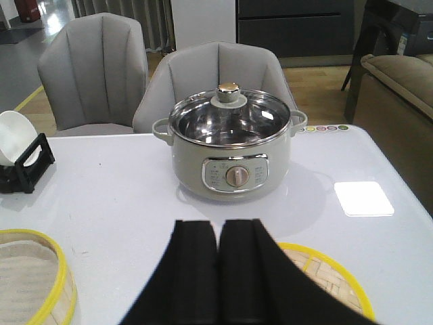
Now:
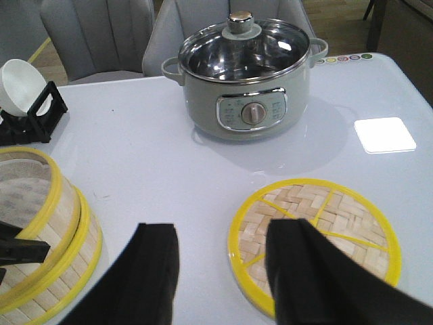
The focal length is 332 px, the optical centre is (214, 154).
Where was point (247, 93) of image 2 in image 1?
[232, 157]
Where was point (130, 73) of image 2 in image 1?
[119, 126]
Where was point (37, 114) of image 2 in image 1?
[24, 164]
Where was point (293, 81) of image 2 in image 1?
[275, 149]
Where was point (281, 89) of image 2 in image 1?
[264, 155]
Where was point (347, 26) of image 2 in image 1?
[326, 95]
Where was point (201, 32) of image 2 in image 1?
[191, 97]
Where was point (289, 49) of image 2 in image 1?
[272, 118]
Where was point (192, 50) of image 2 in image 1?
[182, 113]
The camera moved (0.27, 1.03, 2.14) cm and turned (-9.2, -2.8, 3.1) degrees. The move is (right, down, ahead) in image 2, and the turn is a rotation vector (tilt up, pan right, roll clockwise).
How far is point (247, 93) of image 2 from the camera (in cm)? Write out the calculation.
Same point in image 1: (232, 157)
Lens distortion: small
With the camera's turn undone = (232, 157) rotated by (9.2, 2.8, -3.1) degrees = (247, 102)
Parallax in y = 102 - 93 = 9 px, too small to triangulate
Depth ≈ 53.9 cm
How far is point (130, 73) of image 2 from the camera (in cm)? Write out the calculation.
Same point in image 1: (119, 126)
Lens distortion: small
With the camera's turn undone = (119, 126) rotated by (9.2, 2.8, -3.1) degrees = (131, 77)
Parallax in y = 77 - 73 = 4 px, too small to triangulate
Depth ≈ 153.5 cm
